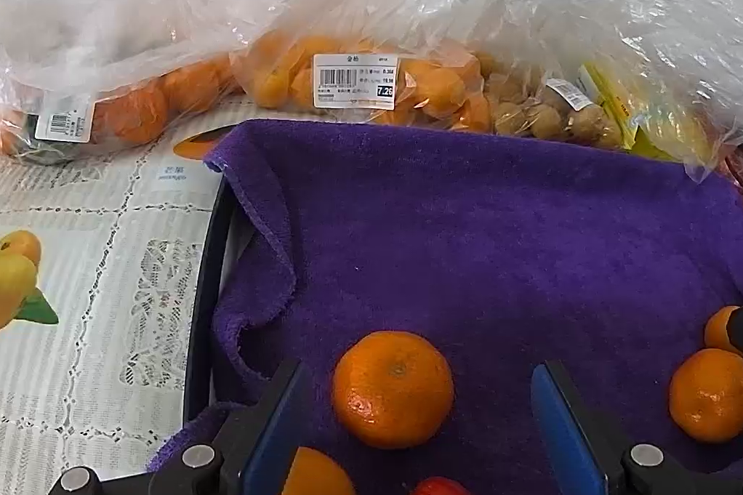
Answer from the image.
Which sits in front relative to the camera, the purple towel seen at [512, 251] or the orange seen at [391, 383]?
The orange.
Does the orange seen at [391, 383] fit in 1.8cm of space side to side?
No.
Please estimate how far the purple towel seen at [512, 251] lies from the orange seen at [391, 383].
11.9cm.
